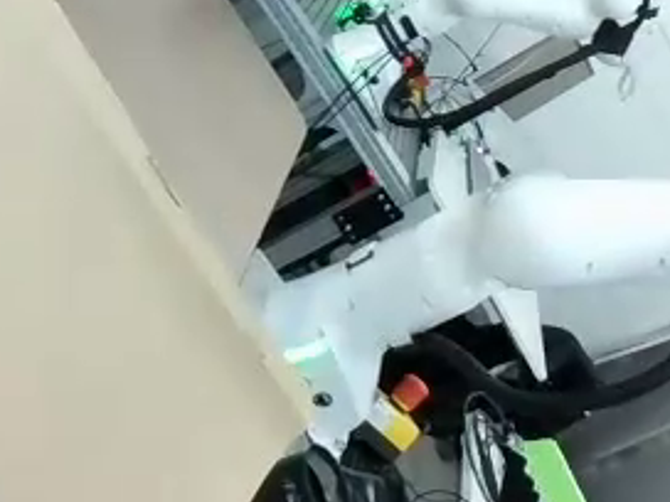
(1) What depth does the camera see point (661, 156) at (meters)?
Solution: 3.241 meters, roughly.
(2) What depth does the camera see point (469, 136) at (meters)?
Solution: 2.625 meters, roughly.
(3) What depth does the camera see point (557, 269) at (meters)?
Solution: 0.862 meters, roughly.
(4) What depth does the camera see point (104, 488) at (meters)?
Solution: 0.324 meters, roughly.
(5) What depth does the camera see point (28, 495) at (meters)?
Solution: 0.293 meters, roughly.
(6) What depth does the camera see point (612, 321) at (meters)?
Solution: 3.681 meters, roughly.
